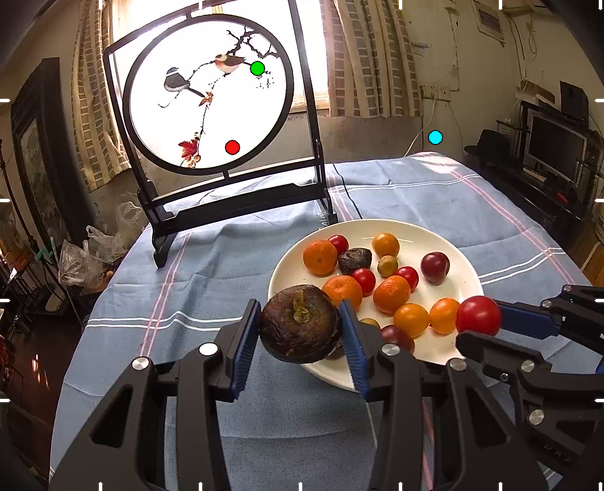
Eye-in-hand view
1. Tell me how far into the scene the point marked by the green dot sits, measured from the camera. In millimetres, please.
294 millimeters
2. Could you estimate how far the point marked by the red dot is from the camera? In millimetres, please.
365 millimeters
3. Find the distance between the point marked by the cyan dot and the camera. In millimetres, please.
963 millimeters
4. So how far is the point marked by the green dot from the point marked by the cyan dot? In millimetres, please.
1068 millimeters
